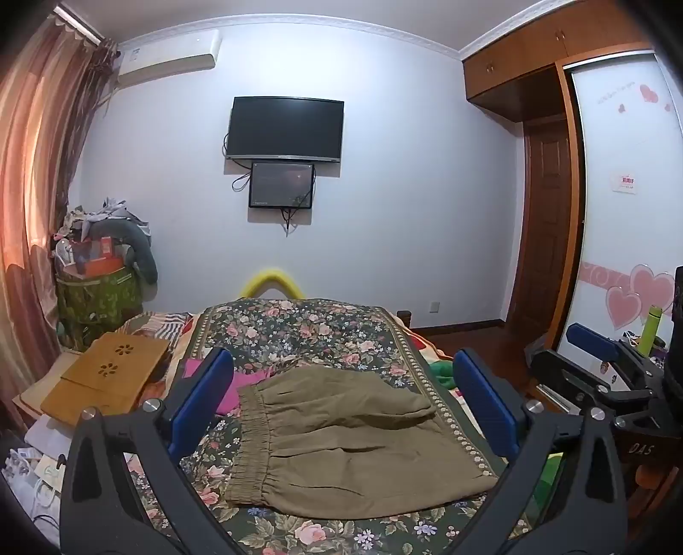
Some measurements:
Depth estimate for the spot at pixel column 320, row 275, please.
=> 179.5 centimetres.
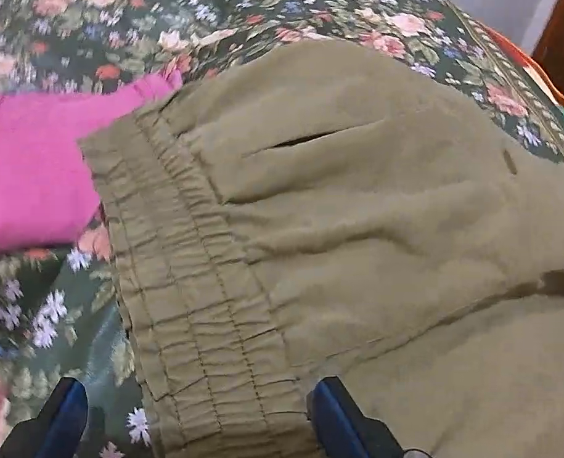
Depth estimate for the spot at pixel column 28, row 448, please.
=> 5.9 centimetres.
